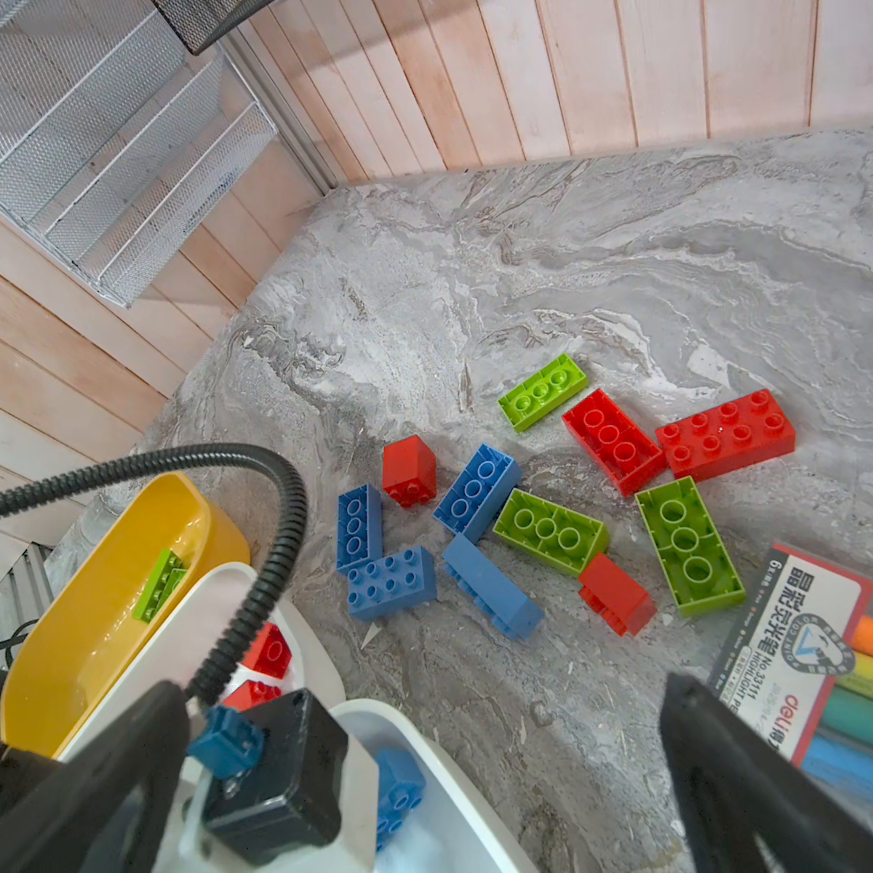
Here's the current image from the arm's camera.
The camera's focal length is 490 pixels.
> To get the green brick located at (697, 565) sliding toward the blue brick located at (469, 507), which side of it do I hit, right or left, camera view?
Right
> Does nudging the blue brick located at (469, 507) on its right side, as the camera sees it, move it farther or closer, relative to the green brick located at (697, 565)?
Farther
